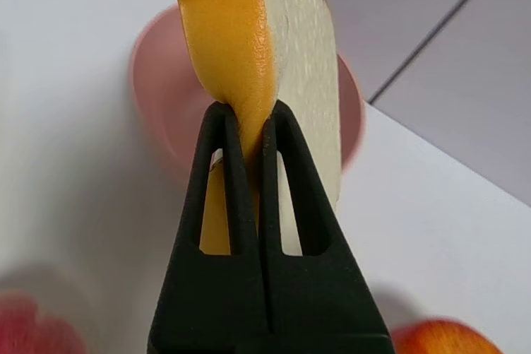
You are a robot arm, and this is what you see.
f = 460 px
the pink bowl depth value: 33.7 cm.
